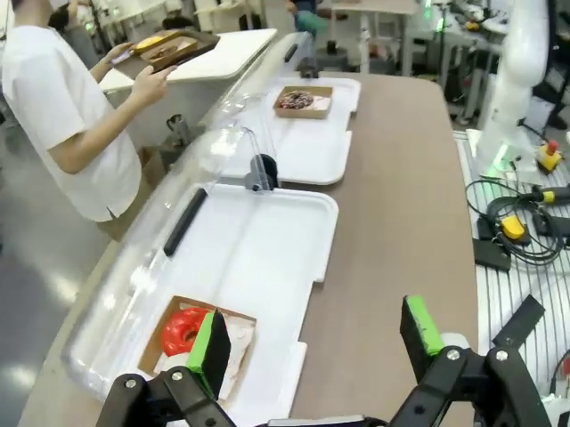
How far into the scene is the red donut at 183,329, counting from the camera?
Maybe 425 mm.
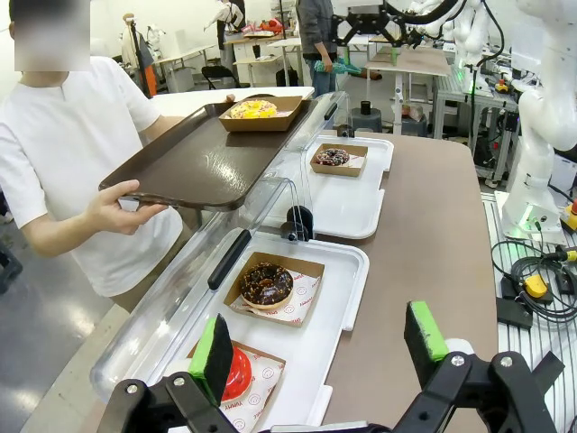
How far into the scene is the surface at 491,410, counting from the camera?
Maybe 80 mm.
